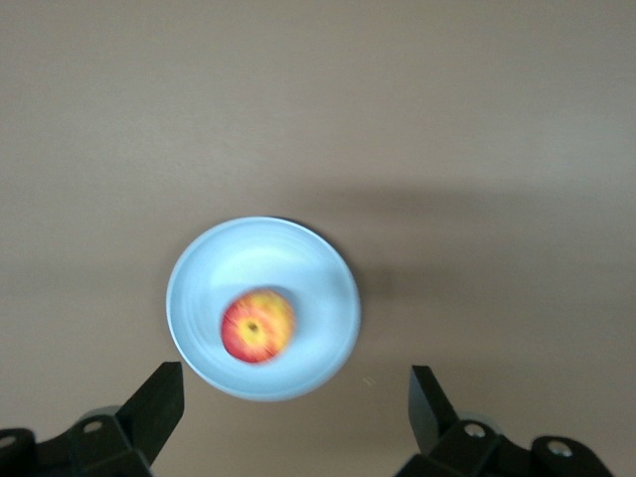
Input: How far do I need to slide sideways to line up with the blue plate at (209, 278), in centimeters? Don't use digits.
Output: left by eleven centimetres
